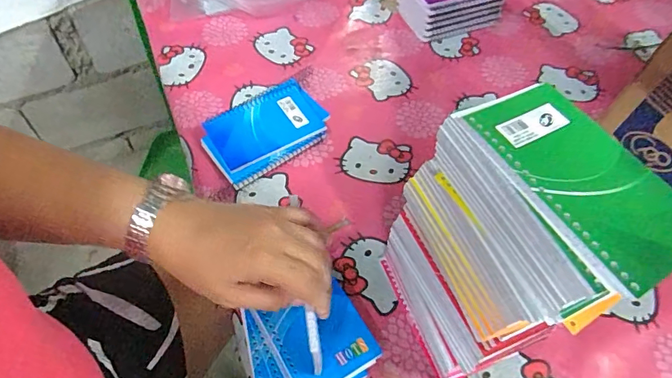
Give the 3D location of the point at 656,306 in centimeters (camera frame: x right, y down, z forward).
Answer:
(32.3, 11.9, 46.8)

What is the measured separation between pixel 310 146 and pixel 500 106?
11.34 inches

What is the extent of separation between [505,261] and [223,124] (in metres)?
0.367

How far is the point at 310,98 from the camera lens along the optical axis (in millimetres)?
588

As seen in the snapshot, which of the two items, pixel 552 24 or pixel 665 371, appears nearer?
pixel 665 371

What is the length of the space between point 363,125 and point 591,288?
1.251 ft

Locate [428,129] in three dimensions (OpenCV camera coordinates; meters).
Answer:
(0.119, -0.077, 0.585)

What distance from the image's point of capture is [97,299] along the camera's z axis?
44.3cm

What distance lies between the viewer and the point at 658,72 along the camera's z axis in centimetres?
49.6

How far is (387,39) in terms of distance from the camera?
68.1 centimetres

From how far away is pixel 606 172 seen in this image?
10.66 inches

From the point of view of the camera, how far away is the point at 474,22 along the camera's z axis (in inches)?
26.79

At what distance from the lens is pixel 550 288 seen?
261 mm

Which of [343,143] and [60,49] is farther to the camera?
[60,49]

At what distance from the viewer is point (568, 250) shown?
24.5 centimetres

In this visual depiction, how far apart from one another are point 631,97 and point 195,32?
1.886ft

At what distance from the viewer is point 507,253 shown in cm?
29.0

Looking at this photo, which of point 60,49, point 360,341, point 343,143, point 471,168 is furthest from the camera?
point 60,49

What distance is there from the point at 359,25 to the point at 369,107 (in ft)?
0.557

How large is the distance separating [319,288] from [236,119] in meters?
0.294

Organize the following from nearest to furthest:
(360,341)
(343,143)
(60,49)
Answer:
(360,341), (343,143), (60,49)

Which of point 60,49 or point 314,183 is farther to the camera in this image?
point 60,49

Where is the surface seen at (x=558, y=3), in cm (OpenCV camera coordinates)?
(35.9, -30.1, 74.7)
